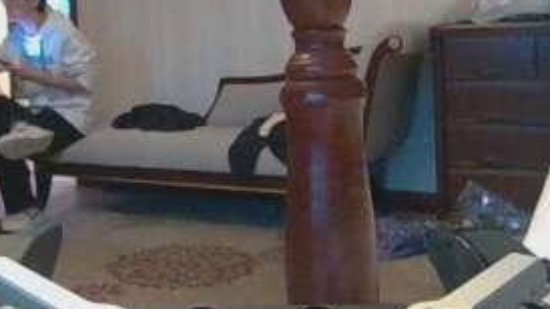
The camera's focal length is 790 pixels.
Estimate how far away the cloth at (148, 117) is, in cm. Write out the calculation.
Real size ≈ 46.2 cm
Edges: (117, 117), (201, 117)
Apparent size = 201 - 117 = 84 px
Distance = focal length * real size / apparent size = 790 * 46.2 / 84 = 434.5 cm
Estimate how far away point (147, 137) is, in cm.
374.2
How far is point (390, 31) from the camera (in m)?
3.163
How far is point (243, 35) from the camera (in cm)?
419.4
